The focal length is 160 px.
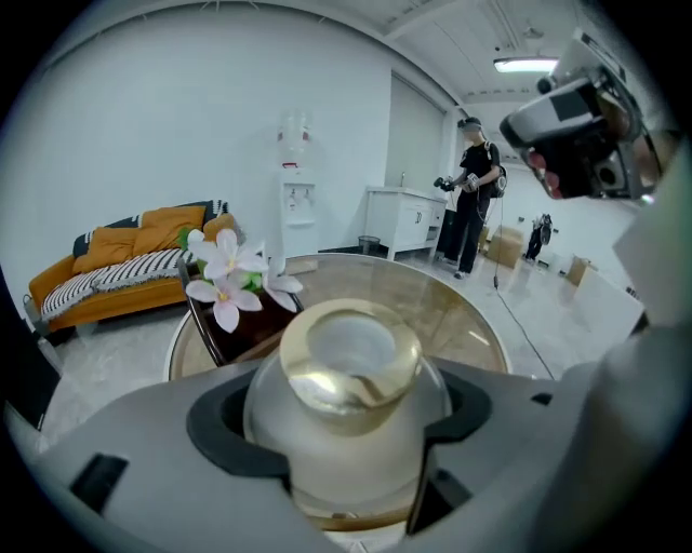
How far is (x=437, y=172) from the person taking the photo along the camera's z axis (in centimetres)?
244.9

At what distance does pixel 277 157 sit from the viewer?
103.0 cm

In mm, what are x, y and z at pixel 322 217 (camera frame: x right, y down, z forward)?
(-244, -616, 1652)

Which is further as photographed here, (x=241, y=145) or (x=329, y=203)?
(x=329, y=203)

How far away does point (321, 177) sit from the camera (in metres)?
1.459

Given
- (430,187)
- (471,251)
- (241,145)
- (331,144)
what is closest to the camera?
(241,145)

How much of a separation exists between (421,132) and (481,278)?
7.693ft

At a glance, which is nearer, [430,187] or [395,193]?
[395,193]

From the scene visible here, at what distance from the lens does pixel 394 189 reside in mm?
1491

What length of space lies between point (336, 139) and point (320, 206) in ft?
2.339

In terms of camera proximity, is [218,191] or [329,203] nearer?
[218,191]

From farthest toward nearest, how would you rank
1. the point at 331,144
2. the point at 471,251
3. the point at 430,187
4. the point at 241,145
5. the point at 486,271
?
the point at 430,187 → the point at 486,271 → the point at 471,251 → the point at 331,144 → the point at 241,145

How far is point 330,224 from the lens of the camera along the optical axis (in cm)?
172.5

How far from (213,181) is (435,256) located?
2.752m

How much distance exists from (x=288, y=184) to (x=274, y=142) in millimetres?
521

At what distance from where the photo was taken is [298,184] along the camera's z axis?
1101 millimetres

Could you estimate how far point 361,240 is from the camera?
199.1cm

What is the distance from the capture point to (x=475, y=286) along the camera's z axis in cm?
148.2

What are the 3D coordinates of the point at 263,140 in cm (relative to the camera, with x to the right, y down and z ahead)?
(-69.6, -114.2, 105.5)

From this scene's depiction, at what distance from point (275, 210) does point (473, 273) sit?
2394mm

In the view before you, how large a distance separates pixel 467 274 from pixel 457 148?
2953 mm

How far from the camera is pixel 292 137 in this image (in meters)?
0.968

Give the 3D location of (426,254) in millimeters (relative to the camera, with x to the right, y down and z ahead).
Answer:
(1217, -329, 2311)
